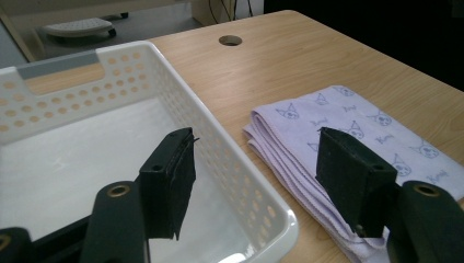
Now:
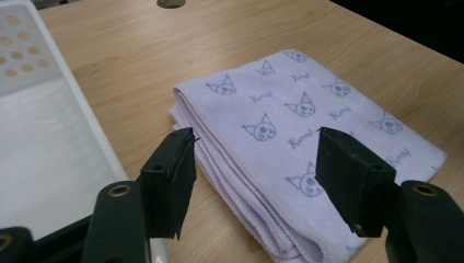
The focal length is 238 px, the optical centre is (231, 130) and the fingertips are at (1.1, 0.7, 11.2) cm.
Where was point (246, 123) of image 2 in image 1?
[310, 141]
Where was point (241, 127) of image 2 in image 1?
[306, 144]
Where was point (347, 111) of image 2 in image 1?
[390, 137]
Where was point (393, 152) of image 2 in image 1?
[432, 172]
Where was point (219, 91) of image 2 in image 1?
[286, 115]
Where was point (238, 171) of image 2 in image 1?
[308, 177]
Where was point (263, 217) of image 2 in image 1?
[334, 210]
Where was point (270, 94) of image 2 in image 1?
[326, 120]
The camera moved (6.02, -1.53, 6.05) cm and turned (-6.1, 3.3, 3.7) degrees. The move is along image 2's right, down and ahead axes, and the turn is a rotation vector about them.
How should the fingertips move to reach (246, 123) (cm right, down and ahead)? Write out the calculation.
Same point in image 1: (310, 141)
Lens distortion: small
Without the rotation = (310, 141) rotated by (6.1, -3.3, -3.7) degrees = (295, 111)
Shift in x = 295 − 246 = 49 px
Pixels from centre = 295 − 231 = 64 px
Depth = (focal length × move right − pixels from centre × move ahead) ÷ shift = (238 × 6.02 − 64 × 6.05) ÷ 49 = (1432.76 − 387.2) ÷ 49 = 1045.56 ÷ 49 = 21.3 cm
Right of the camera = (x − centre x) × depth ÷ focal length = (246 − 231) × 21.3 ÷ 238 = 1.3 cm
Down from the camera = (y − centre y) × depth ÷ focal length = (123 − 130) × 21.3 ÷ 238 = -0.6 cm
From the fingertips = (right, down, depth) − fingertips = (1.3, -0.6, 21.3) − (1.1, 0.7, 11.2) = (0.2, -1.3, 10.1) cm
Between the fingers? no
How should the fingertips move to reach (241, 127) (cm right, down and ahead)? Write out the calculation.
Same point in image 1: (306, 144)
Lens distortion: small
Without the rotation = (306, 144) rotated by (6.1, -3.3, -3.7) degrees = (291, 114)
Shift in x = 291 − 241 = 50 px
Pixels from centre = 291 − 231 = 60 px
Depth = (focal length × move right − pixels from centre × move ahead) ÷ shift = (238 × 6.02 − 60 × 6.05) ÷ 50 = (1432.76 − 363) ÷ 50 = 1069.76 ÷ 50 = 21.4 cm
Right of the camera = (x − centre x) × depth ÷ focal length = (241 − 231) × 21.4 ÷ 238 = 0.9 cm
Down from the camera = (y − centre y) × depth ÷ focal length = (127 − 130) × 21.4 ÷ 238 = -0.3 cm
From the fingertips = (right, down, depth) − fingertips = (0.9, -0.3, 21.4) − (1.1, 0.7, 11.2) = (-0.2, -1.0, 10.2) cm
Between the fingers? no
